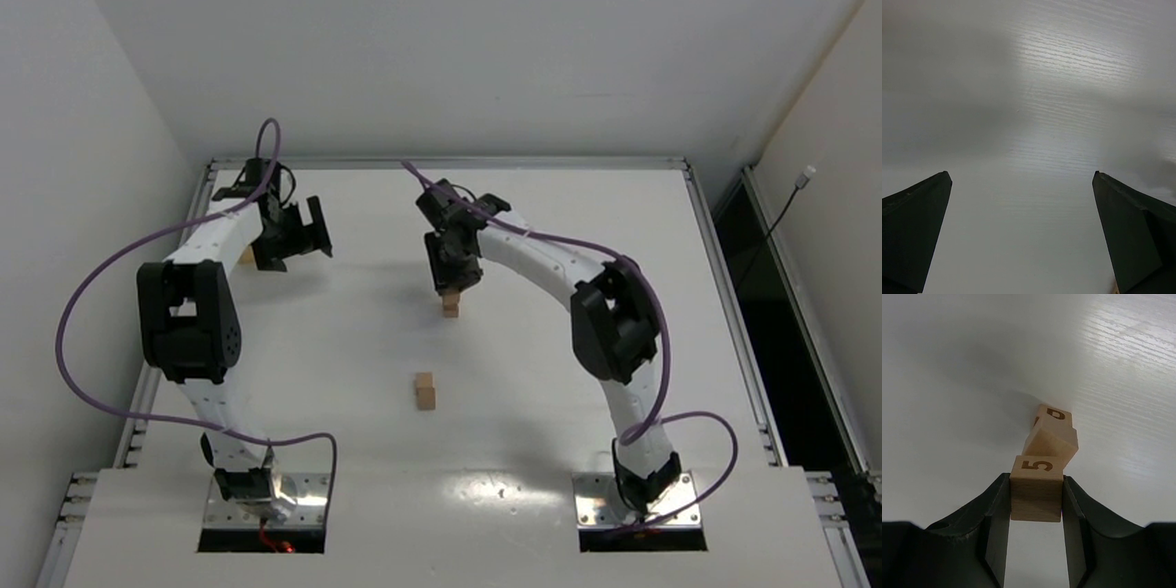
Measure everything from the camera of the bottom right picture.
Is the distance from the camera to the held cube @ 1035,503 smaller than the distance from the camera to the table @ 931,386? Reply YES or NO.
YES
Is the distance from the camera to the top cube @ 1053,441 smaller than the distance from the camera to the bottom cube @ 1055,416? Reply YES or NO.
YES
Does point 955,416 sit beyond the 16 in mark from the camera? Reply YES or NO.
NO
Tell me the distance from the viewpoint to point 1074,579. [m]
Estimated at 0.093 m.
